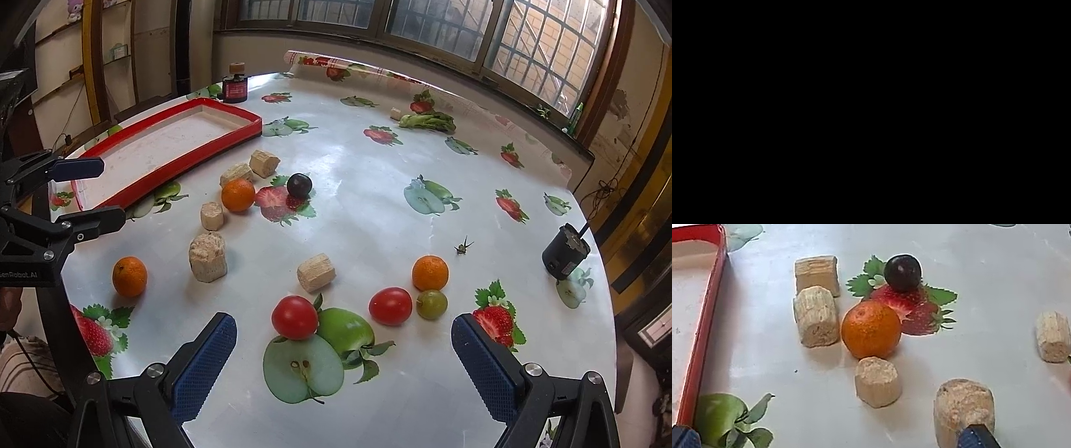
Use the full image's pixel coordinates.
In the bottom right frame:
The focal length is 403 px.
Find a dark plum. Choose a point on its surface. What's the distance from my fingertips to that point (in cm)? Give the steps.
Where the fingertips would meet: at (826, 427), depth ~ 13.1 cm
Dark plum: at (903, 272), depth ~ 28.3 cm
Ahead = object depth - fingertip depth = 28.3 - 13.1 = 15.2 cm
Right of the fingertips ~ 5.4 cm
Down from the fingertips ~ -7.1 cm
Straight-line distance = sqrt(ahead**2 + right**2 + down**2) = sqrt(15.2**2 + 5.4**2 + (-7.1)**2) = 17.6 cm
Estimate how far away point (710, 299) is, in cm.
26.9
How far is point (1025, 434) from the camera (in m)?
0.197
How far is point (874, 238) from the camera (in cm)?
35.0
